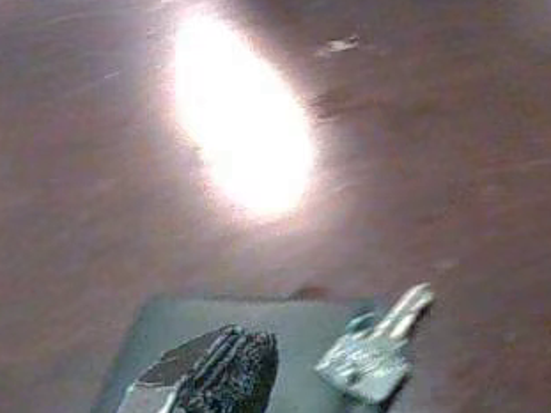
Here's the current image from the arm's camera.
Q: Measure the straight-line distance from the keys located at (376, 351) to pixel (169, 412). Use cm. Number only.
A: 18.0
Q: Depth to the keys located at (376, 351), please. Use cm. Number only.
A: 25.6
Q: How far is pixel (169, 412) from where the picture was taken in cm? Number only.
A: 8.4
